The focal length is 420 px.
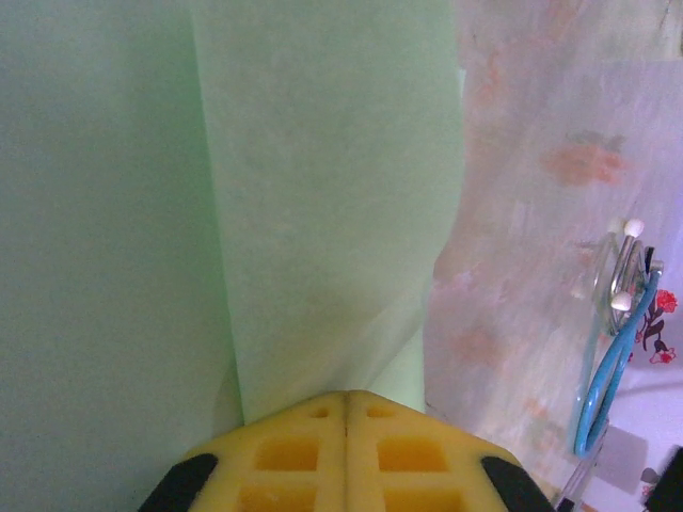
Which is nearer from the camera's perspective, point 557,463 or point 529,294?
point 529,294

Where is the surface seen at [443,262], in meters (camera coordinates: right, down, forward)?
(0.028, 0.002, 0.115)

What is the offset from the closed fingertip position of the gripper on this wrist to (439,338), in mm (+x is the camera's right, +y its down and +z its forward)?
(28, -5, 30)

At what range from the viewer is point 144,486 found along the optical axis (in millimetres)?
63

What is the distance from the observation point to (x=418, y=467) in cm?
7.2

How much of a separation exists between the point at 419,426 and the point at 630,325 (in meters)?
0.405

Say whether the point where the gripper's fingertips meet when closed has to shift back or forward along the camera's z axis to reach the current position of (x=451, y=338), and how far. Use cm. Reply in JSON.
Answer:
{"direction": "forward", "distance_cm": 3.6}

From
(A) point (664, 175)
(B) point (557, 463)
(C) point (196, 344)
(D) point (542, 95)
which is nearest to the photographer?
(C) point (196, 344)

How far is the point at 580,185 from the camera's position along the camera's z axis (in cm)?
19.6

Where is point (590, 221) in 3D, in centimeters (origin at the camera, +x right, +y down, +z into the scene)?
(13.7, -1.9, 22.9)

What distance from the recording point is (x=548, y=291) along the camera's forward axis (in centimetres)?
19.9

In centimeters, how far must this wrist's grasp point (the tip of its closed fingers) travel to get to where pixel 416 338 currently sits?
2.6

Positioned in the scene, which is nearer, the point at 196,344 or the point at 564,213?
the point at 196,344

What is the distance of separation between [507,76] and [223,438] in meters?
0.114

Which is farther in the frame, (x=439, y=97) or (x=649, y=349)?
(x=649, y=349)

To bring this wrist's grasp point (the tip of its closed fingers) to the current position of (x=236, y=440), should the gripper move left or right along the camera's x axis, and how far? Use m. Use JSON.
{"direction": "left", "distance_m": 0.018}

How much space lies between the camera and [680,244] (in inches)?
22.06

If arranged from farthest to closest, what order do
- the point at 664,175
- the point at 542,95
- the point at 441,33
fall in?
1. the point at 664,175
2. the point at 542,95
3. the point at 441,33

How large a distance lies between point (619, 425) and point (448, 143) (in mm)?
707

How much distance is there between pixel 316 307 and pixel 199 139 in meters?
0.039

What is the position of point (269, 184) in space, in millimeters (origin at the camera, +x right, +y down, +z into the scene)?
(-12, -12, 68)

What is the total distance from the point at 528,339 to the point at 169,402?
175 mm

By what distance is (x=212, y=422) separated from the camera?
2.74 inches

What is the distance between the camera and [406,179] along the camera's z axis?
9.1 cm

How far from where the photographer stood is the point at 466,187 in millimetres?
114

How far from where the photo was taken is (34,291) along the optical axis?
4.6cm

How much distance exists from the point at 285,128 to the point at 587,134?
169 mm
